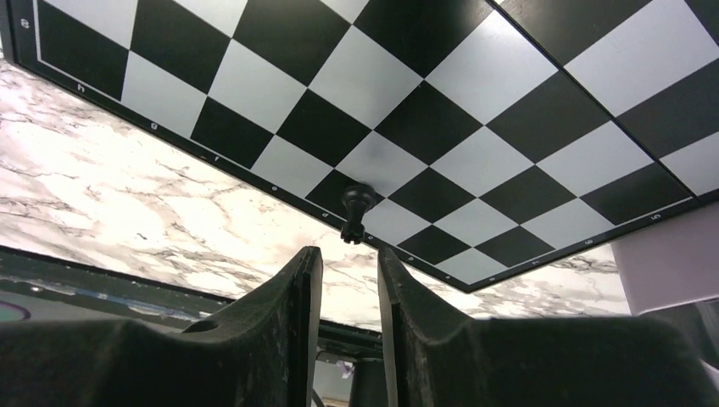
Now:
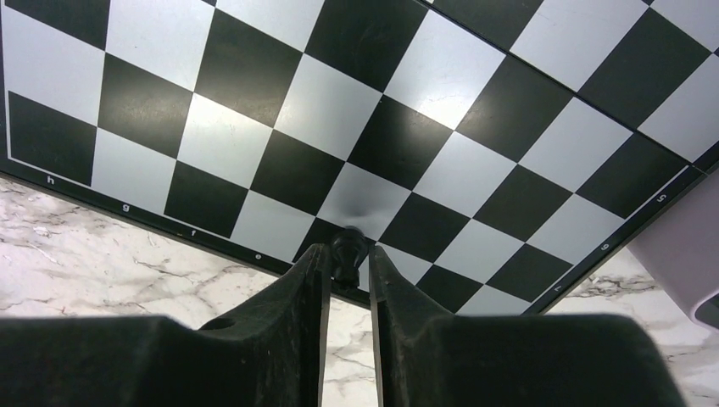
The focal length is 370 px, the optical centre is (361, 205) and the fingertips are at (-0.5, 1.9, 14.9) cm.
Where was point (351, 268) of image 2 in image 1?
[358, 225]
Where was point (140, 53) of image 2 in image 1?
out of view
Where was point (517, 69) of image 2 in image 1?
[565, 84]
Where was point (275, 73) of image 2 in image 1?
[318, 37]
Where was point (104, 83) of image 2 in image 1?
[139, 11]
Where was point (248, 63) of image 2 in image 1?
[292, 22]
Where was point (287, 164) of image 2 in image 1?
[315, 120]
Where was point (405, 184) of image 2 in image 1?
[424, 159]
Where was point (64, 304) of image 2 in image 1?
[90, 183]
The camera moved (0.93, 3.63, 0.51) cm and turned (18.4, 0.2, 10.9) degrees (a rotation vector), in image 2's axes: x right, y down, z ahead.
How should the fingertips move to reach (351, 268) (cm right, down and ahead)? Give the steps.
Same point in image 1: (358, 225)
Lens distortion: small
Without the rotation = (358, 225) rotated by (-18.4, -0.2, -10.9) degrees = (372, 350)
Disparity in y = 350 - 268 = 82 px
Pixels from centre = 350 - 205 = 145 px
Depth = (focal length * move down - pixels from centre * move ahead) / disparity = (370 * 3.63 - 145 * 0.51) / 82 = (1343.1 - 73.95) / 82 = 1269.15 / 82 = 15.5 cm
Right of the camera = (x - centre x) * depth / focal length = (351 - 361) * 15.5 / 370 = -0.4 cm
Down from the camera = (y - centre y) * depth / focal length = (268 - 205) * 15.5 / 370 = 2.6 cm
From the fingertips = (right, down, depth) - fingertips = (-0.4, 2.6, 15.5) - (-0.5, 1.9, 14.9) = (0.1, 0.7, 0.6) cm
Between the fingers? yes
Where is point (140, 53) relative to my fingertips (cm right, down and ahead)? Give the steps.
Same point in image 1: out of view, so can't triangulate
Depth: about 12.9 cm
Right of the camera = (x - centre x) * depth / focal length = (140 - 361) * 12.9 / 370 = -7.7 cm
Down from the camera = (y - centre y) * depth / focal length = (53 - 205) * 12.9 / 370 = -5.3 cm
From the fingertips = (right, down, depth) - fingertips = (-7.7, -5.3, 12.9) - (-0.5, 1.9, 14.9) = (-7.2, -7.2, -2.0) cm
Between the fingers? no
